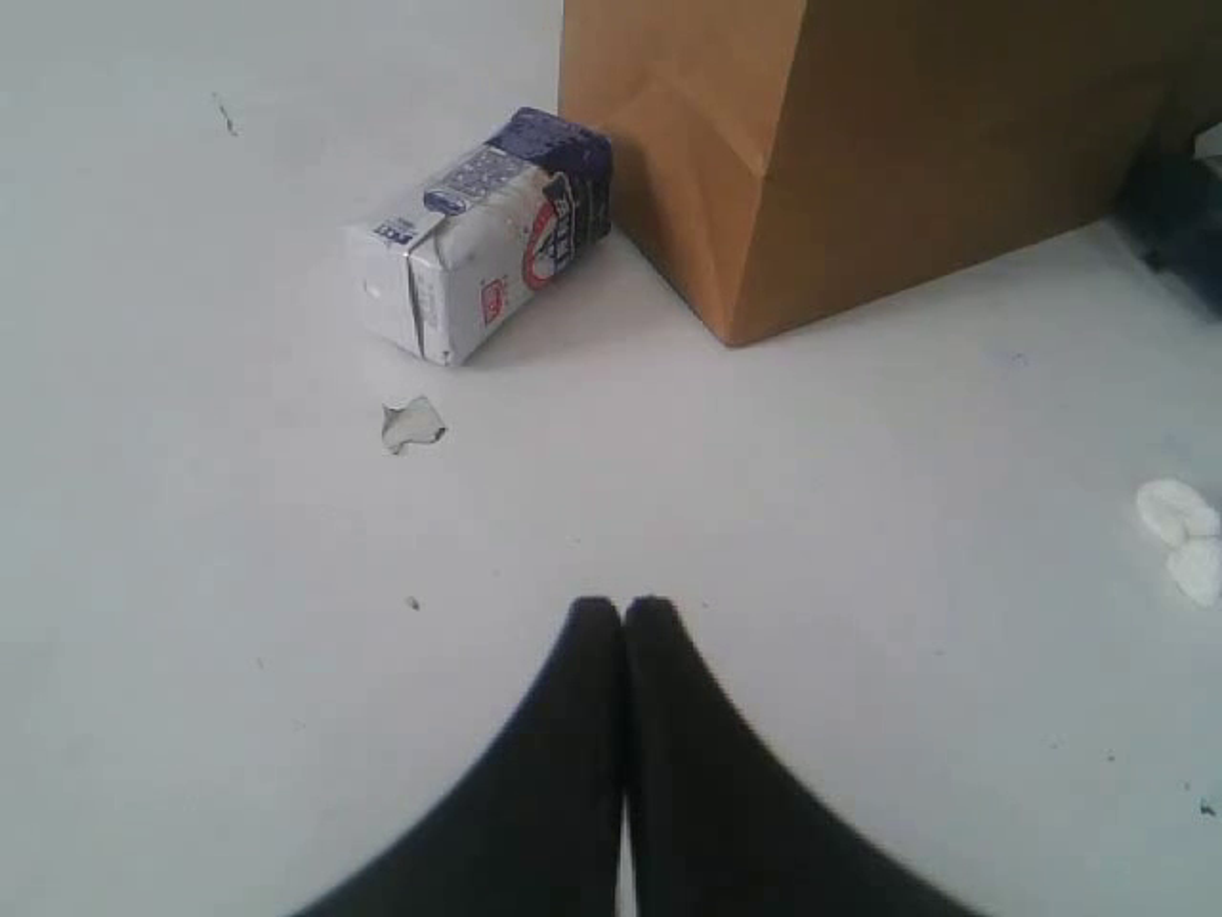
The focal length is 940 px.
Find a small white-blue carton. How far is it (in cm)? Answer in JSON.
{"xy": [478, 260], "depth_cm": 30.6}
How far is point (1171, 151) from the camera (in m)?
0.413
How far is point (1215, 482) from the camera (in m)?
0.319
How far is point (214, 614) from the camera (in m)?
0.255
